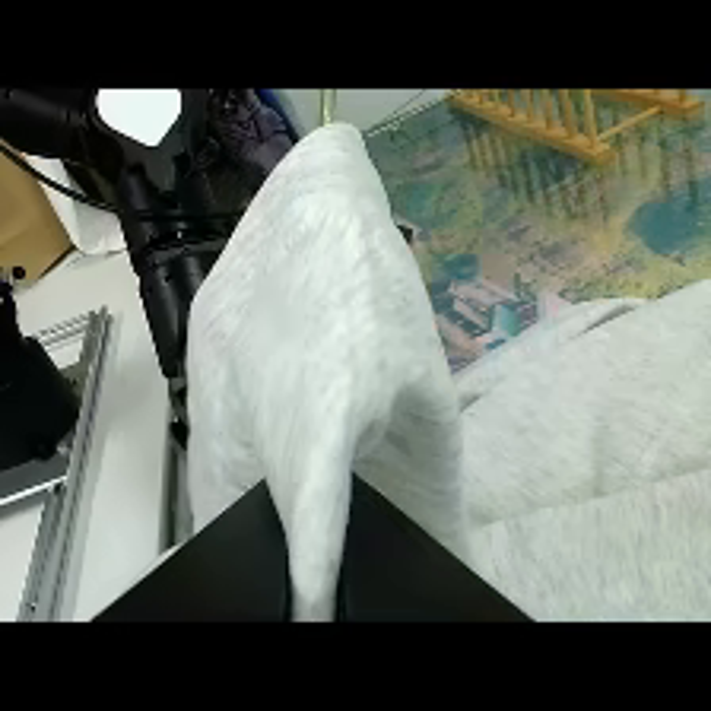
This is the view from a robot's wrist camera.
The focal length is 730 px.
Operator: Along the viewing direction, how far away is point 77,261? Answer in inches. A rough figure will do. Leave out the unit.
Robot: 42
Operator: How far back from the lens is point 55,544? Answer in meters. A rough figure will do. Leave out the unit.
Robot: 0.56
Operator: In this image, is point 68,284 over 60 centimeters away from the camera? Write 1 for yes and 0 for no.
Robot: 1
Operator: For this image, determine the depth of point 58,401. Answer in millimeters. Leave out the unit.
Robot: 653
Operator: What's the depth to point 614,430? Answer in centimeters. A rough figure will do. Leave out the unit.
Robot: 43
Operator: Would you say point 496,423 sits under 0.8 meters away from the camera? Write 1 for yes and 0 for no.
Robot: 1
